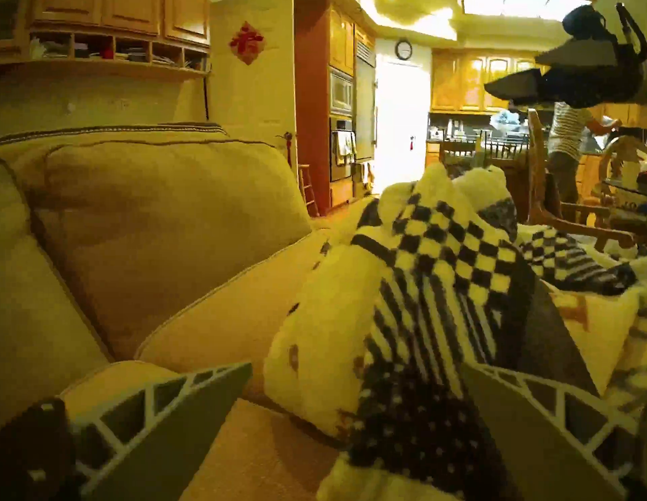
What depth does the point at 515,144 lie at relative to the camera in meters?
3.423

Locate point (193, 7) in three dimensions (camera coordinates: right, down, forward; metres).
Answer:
(-0.915, -1.684, 2.116)

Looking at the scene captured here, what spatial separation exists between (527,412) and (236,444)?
216 millimetres

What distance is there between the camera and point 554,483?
0.186 ft

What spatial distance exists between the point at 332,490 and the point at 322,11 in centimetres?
400.5

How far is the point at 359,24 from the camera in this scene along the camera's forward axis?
406.7cm

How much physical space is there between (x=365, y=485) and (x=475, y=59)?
20.117ft

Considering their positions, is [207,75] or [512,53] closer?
[207,75]

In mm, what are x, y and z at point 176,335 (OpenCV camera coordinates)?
(-179, 101, 390)

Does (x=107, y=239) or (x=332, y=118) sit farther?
(x=332, y=118)

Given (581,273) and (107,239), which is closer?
(581,273)

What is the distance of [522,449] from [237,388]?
0.084 meters

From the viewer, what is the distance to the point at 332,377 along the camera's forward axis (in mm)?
182

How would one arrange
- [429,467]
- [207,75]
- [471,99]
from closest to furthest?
1. [429,467]
2. [207,75]
3. [471,99]

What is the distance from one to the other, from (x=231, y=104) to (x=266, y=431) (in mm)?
2915

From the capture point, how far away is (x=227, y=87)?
105.59 inches

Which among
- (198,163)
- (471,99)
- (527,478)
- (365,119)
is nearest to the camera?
(527,478)

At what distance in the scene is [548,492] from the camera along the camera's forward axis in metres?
0.058

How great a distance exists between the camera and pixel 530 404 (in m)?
0.069

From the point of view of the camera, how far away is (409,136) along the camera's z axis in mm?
5257

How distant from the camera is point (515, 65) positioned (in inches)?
183.14

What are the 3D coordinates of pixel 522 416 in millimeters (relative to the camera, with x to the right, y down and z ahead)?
(50, 41, 71)

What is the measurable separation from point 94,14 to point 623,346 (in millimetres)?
2308
